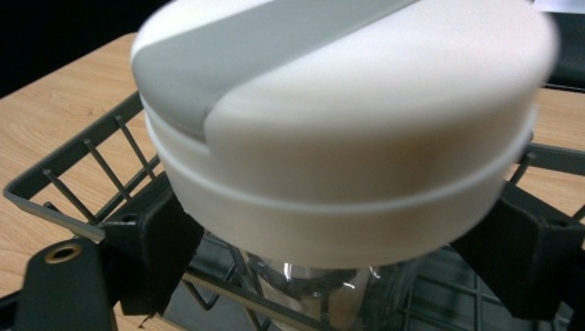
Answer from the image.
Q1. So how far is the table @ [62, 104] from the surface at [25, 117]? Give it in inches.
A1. ~1.5 inches

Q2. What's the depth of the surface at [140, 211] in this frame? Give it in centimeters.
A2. ~6.6 centimeters

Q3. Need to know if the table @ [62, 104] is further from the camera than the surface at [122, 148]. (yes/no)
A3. Yes

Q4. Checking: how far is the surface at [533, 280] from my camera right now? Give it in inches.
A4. ~2.5 inches

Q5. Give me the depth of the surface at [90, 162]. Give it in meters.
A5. ~0.277 meters

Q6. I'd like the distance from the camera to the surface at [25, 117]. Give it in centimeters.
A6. ~33.9 centimeters

